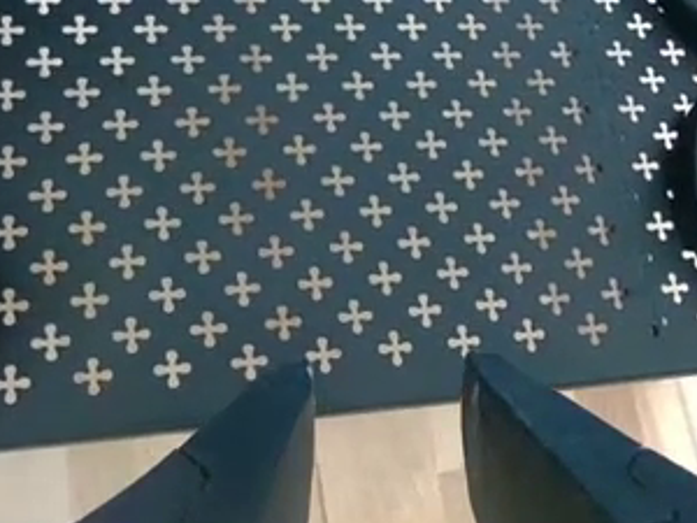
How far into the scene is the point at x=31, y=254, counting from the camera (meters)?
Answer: 0.155 m
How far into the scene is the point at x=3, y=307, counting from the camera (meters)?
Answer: 0.151 m
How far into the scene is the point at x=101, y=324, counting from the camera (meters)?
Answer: 0.155 m
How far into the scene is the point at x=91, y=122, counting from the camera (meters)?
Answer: 0.166 m
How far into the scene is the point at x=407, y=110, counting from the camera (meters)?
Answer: 0.183 m
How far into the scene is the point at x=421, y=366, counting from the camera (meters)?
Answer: 0.167 m
